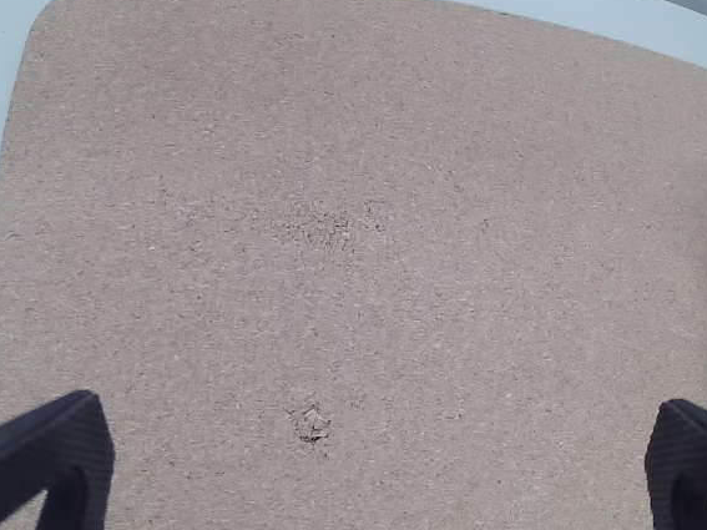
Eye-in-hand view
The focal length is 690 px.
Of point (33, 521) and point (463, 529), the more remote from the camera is point (463, 529).
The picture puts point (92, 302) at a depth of 21.9 cm.
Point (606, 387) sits 26.1 cm from the camera.
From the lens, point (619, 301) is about 27.5 cm away.
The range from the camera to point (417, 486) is 22.9 cm.
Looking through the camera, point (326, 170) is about 25.7 cm away.
